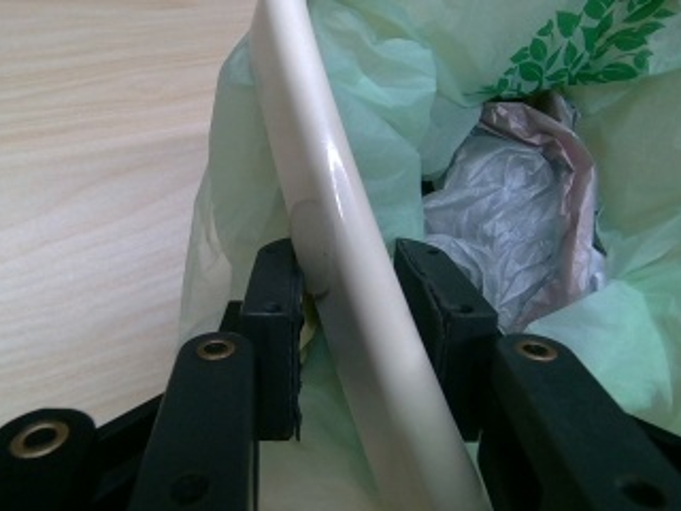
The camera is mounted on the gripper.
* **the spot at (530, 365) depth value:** 2.7 inches
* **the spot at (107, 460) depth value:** 2.4 inches
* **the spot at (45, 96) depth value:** 8.9 inches
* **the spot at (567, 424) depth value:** 2.3 inches
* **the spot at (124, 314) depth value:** 7.8 inches
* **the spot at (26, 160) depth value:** 8.3 inches
